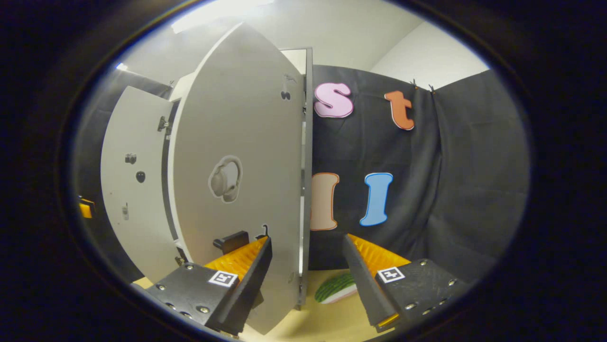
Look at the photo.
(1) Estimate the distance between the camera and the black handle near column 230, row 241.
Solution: 109 millimeters.
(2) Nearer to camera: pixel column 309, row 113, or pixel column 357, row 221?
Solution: Pixel column 309, row 113.
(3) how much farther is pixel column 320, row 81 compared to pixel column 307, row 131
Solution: 339 millimeters.
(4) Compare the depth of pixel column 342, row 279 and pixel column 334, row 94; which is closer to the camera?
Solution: Pixel column 342, row 279.
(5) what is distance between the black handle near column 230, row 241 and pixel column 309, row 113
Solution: 311 millimeters.
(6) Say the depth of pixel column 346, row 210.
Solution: 696 millimeters.
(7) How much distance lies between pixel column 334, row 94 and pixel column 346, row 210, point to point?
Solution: 655 millimeters.
